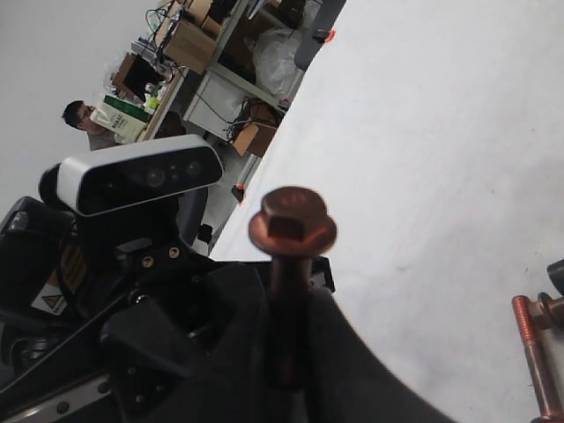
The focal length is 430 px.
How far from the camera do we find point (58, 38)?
113.73 inches

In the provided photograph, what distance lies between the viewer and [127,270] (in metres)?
0.164

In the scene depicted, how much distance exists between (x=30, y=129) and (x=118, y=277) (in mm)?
3402

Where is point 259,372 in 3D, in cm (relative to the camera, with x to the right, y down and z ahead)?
(-0.5, 3.3, 8.0)

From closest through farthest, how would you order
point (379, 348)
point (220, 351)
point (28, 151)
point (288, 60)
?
1. point (220, 351)
2. point (379, 348)
3. point (288, 60)
4. point (28, 151)

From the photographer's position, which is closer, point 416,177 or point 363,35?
point 416,177

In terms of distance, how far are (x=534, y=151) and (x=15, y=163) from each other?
11.635 feet

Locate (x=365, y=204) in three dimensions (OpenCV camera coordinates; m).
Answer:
(0.069, 0.010, 0.386)

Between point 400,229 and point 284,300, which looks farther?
point 400,229

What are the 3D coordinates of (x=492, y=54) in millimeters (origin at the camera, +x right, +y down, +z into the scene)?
(156, -107, 332)

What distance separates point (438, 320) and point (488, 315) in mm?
35

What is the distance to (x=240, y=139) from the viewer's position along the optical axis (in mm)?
2316

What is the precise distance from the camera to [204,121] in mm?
2537

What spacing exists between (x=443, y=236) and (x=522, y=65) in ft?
0.426

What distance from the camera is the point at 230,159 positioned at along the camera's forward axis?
2.941 metres

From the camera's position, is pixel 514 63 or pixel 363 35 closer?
pixel 514 63

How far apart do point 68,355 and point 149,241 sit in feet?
0.164

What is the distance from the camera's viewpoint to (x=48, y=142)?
3.077 meters

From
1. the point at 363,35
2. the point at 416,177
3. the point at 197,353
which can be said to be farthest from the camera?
the point at 363,35

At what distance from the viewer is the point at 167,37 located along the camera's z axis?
1.913 m

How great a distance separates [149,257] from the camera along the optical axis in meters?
0.171

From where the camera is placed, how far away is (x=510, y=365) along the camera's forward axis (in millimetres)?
221

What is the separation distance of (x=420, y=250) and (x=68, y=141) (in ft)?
10.662
